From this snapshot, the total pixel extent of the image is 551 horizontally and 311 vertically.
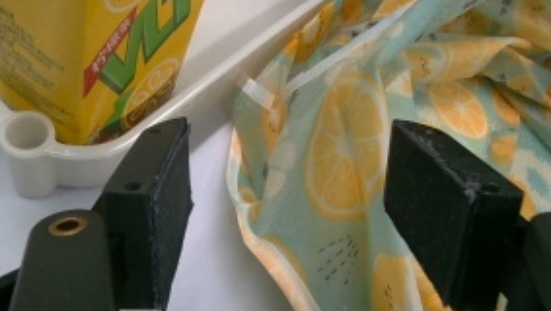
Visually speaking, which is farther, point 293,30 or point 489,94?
point 489,94

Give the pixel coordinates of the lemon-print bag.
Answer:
[458, 59]

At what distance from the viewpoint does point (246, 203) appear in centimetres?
17.5

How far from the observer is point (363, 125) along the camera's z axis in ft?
0.464

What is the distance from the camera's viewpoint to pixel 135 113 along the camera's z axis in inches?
6.81

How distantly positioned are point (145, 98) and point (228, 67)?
37 mm

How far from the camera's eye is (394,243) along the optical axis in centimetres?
13.0

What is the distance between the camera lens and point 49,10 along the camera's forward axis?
0.321ft

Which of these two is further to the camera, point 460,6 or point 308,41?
point 308,41

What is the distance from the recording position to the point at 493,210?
0.244ft

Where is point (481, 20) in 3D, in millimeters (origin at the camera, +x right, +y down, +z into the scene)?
(133, -88, 279)

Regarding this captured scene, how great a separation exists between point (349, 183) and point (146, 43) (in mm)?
84

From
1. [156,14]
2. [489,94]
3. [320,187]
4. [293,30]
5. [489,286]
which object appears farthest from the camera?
[489,94]

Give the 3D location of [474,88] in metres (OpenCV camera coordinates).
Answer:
(0.137, -0.047, 0.301)

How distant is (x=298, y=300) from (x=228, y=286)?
0.039m

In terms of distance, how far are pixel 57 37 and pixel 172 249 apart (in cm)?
6.3

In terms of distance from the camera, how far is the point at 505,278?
3.06 inches

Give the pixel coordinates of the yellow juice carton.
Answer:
[92, 8]

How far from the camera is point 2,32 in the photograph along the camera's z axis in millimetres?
112
